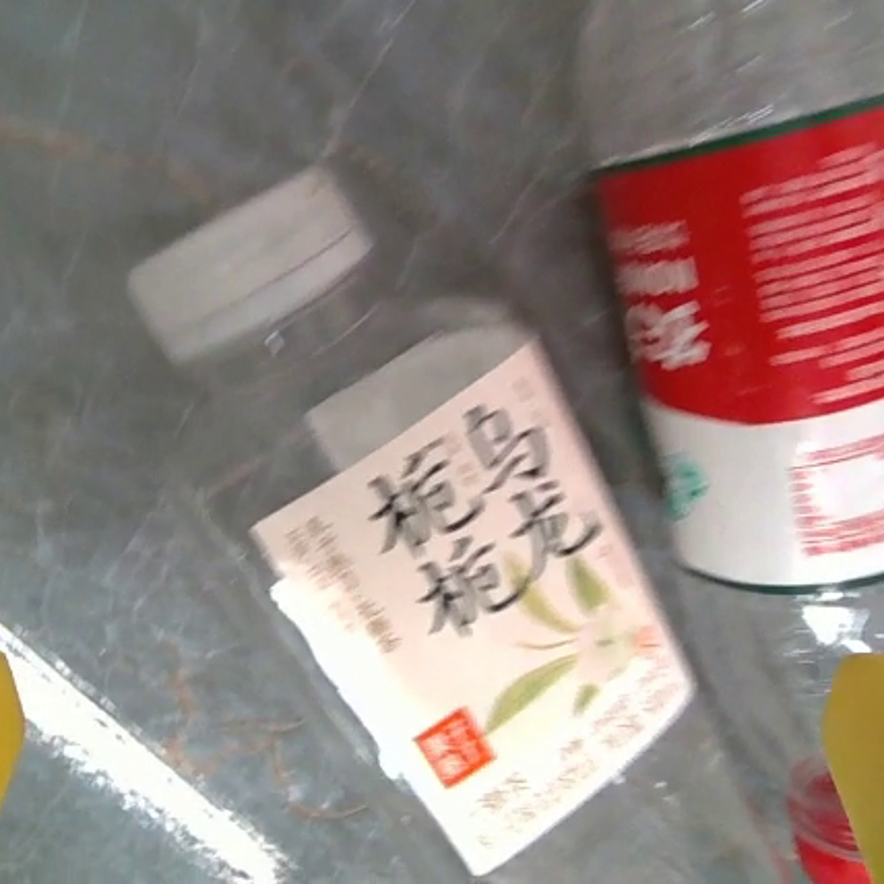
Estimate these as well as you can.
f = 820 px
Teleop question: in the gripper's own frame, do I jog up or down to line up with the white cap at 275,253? Up.
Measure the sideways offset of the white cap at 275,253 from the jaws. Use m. 0.023 meters to the left.
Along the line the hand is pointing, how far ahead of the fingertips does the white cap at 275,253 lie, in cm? 5.6 centimeters.
